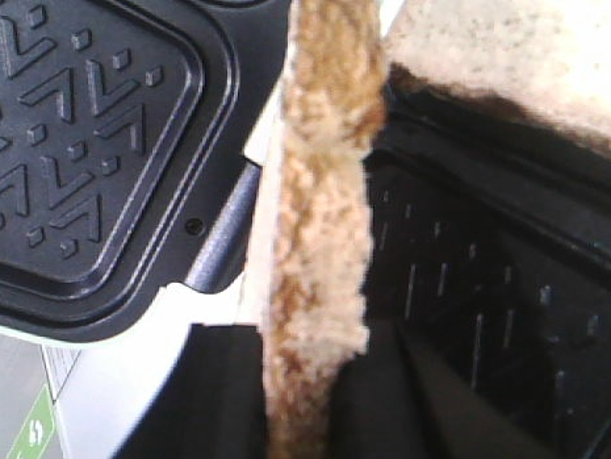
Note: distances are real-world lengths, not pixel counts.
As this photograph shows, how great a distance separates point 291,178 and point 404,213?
3.87 inches

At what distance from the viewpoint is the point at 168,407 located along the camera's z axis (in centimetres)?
9.5

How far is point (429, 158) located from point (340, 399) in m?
0.103

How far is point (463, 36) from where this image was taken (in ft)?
0.532

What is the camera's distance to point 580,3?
138mm

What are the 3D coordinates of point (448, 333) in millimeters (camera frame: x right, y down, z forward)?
(36, 26, 167)

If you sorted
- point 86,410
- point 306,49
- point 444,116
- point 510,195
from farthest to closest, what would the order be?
point 86,410 → point 444,116 → point 510,195 → point 306,49

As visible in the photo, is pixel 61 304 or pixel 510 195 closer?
pixel 510 195

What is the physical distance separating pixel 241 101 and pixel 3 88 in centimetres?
7.6

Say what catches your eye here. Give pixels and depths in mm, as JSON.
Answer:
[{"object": "patterned open lid", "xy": [44, 91], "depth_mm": 204}]

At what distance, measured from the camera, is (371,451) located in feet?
0.286

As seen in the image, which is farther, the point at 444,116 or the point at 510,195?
the point at 444,116

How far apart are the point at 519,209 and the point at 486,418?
79mm

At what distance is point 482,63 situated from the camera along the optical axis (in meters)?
0.154

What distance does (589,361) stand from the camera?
5.39 inches

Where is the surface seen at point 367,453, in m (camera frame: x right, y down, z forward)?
(0.008, 0.029, 0.087)

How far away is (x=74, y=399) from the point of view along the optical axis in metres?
0.458

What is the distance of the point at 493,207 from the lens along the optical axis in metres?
0.165
